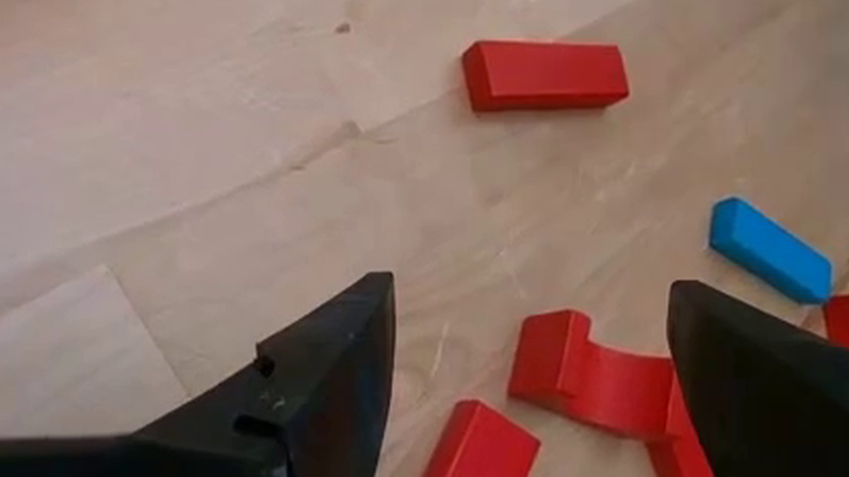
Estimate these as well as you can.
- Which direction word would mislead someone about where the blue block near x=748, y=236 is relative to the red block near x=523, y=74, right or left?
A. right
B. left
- B
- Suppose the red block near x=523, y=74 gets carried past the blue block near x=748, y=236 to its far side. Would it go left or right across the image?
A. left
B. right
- B
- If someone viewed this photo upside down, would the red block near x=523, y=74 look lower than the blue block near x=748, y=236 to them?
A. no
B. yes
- B
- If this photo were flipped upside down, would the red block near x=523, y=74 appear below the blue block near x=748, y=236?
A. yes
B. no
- A
